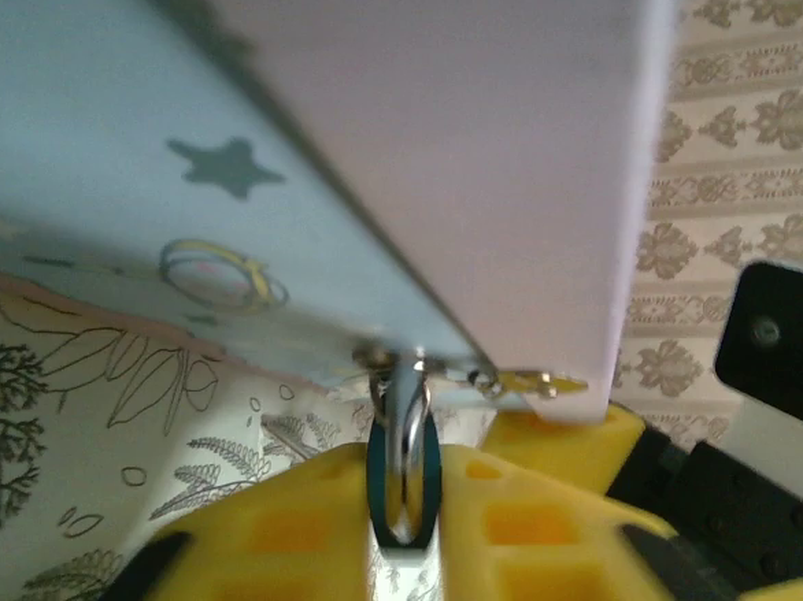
How much space is there between your fingertips and the padlock @ <403, 423>?
=> Right now, the padlock @ <403, 423> is 1.9 cm from the gripper tips.
